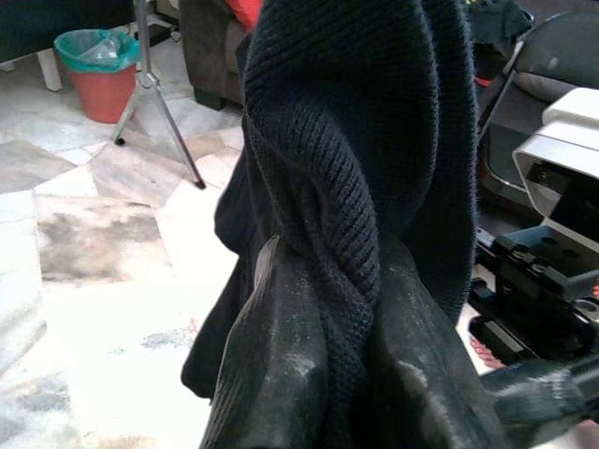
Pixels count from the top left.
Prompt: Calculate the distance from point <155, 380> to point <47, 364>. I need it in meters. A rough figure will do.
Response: 0.23

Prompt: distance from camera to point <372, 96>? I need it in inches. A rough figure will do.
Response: 3

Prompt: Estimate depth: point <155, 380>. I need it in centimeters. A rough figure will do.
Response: 84

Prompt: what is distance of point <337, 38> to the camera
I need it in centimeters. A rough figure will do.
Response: 6

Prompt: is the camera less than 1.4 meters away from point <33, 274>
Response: Yep.

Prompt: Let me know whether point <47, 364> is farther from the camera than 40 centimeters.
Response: Yep.

